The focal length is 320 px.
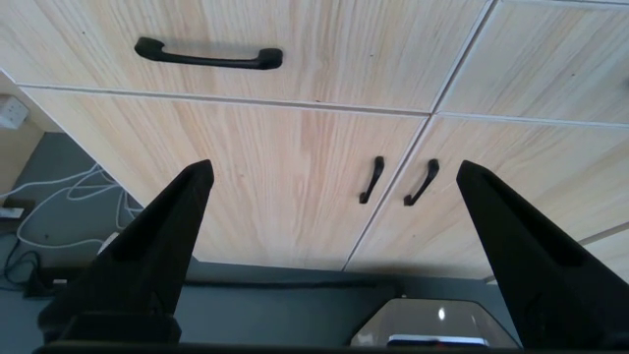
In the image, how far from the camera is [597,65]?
290 millimetres

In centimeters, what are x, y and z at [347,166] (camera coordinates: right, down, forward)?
(4.3, -1.7, 44.8)

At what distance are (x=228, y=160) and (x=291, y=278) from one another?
62.6cm

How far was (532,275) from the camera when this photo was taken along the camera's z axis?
0.291 ft

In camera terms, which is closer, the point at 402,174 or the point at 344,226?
the point at 402,174

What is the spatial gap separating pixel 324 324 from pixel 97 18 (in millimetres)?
887

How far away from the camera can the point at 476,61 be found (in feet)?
0.950

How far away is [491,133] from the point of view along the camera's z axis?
376 millimetres

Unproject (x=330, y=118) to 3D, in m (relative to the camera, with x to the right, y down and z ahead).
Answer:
(0.016, -0.068, 0.364)

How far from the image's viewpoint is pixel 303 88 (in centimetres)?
32.6

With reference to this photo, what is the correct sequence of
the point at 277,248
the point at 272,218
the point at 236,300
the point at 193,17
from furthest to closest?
the point at 236,300, the point at 277,248, the point at 272,218, the point at 193,17

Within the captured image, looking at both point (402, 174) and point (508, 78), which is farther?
point (402, 174)

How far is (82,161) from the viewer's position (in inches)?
42.82

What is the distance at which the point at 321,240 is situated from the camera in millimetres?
724

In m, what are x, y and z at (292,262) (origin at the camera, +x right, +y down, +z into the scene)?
(-0.066, 0.228, 0.893)

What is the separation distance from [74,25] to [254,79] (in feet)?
0.507

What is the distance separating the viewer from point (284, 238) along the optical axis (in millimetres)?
718

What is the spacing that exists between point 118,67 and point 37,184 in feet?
3.366

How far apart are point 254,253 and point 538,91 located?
0.690 meters

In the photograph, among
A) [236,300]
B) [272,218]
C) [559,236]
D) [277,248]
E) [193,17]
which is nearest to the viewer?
[559,236]

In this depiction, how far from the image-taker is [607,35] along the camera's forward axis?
26.5 centimetres

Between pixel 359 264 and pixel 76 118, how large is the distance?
2.332 feet

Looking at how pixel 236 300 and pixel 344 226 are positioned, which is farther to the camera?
pixel 236 300
